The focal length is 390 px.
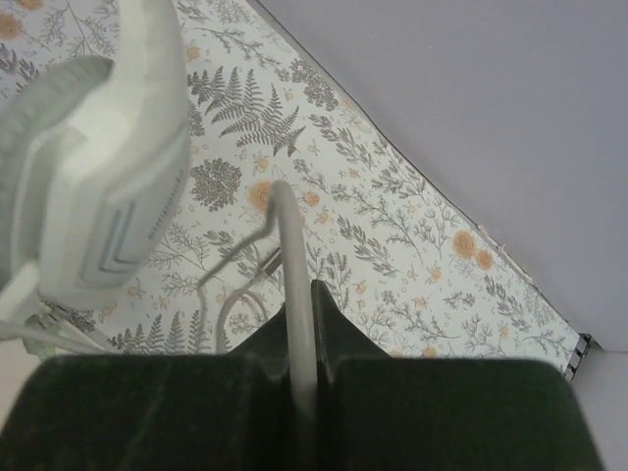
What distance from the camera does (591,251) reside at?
48.6cm

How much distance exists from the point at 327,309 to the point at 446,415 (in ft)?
0.261

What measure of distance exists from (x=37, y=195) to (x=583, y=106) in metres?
0.439

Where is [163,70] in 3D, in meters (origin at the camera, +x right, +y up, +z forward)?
(-0.063, 0.071, 0.160)

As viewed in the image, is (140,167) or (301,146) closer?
(140,167)

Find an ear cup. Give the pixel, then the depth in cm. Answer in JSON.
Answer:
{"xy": [92, 186], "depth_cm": 14.5}

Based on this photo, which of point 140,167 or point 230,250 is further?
point 230,250

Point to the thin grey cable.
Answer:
(290, 255)

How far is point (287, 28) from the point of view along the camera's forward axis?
511mm

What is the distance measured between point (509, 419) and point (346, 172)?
19.06 inches

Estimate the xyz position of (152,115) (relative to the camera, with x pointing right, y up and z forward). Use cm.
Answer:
(-6.7, 5.2, 15.9)

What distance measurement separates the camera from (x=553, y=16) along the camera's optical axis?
327 millimetres

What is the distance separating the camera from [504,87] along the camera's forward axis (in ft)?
1.309

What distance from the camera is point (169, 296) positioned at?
15.92 inches

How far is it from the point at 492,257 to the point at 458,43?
306 mm

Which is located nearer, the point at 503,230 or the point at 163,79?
the point at 163,79

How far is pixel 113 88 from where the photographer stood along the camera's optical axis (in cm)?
15.0

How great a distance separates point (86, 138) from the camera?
14.4 centimetres

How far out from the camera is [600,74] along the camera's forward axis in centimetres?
33.7
